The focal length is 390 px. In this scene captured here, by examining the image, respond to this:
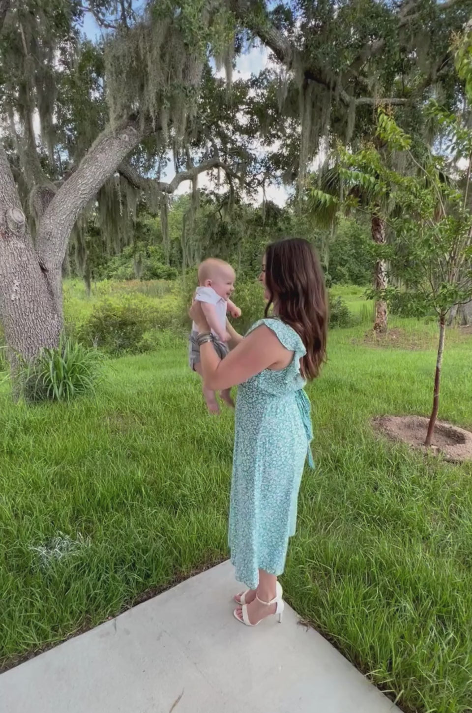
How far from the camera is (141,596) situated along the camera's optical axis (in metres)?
1.67

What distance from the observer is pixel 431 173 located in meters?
2.76

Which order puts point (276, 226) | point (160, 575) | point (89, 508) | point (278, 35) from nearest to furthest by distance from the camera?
1. point (160, 575)
2. point (89, 508)
3. point (278, 35)
4. point (276, 226)

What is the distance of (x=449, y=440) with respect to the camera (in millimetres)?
3051

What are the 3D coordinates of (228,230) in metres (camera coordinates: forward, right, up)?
(8.80, -0.16, 2.83)

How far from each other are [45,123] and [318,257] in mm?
5959

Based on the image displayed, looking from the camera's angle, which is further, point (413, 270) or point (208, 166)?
point (208, 166)

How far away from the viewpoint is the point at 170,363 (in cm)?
670

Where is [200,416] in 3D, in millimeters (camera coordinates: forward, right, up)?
(3383, -303, -515)

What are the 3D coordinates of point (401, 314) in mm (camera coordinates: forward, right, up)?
(3016, 1275, 319)

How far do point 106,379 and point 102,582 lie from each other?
9.47 feet

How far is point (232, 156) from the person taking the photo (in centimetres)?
746

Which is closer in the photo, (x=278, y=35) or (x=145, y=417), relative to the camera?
(x=145, y=417)

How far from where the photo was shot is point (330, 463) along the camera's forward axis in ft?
8.61

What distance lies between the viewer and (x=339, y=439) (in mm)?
2943

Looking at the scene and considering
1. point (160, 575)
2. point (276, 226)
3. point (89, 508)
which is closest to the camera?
point (160, 575)

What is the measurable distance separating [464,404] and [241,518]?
317 cm

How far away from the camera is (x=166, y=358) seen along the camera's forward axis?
7.39 m

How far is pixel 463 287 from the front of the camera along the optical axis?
2.79 m

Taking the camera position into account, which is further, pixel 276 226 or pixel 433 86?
pixel 276 226

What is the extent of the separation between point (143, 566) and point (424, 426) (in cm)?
252

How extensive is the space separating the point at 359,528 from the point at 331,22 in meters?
5.97

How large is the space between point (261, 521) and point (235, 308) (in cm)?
79
